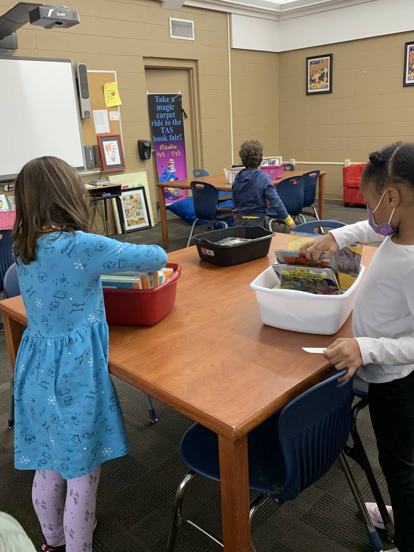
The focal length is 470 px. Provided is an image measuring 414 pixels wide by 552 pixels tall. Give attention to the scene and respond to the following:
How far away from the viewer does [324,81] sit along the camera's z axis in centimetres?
725

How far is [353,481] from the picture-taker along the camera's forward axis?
56.2 inches

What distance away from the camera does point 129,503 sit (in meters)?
1.70

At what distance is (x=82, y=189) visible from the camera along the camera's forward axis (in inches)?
49.8

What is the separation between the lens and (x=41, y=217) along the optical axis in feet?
3.90

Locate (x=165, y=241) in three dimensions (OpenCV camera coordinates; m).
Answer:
(-0.46, -0.38, 5.17)

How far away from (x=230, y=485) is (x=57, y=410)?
1.62ft

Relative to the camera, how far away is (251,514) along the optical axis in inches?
44.5

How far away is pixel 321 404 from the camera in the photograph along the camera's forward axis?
1.08 meters

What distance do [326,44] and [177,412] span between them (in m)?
6.65

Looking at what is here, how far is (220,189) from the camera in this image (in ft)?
14.6

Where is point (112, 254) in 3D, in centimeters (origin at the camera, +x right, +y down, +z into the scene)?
(-24, -6, 118)

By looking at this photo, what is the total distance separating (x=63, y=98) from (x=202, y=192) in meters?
2.12

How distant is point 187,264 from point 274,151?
6.52 meters

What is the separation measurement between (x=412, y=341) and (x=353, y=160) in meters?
6.74

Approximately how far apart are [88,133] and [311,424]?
5114mm

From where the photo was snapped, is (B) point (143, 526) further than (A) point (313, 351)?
Yes

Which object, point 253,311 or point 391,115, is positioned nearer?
point 253,311

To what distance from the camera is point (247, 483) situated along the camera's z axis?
104cm

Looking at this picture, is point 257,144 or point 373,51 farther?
point 373,51

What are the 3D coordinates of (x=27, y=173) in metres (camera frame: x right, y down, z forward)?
(-0.46, -0.26, 1.20)

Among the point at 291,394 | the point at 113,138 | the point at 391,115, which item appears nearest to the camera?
the point at 291,394

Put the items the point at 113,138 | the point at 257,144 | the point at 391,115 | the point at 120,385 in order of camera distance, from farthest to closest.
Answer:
the point at 391,115, the point at 113,138, the point at 257,144, the point at 120,385
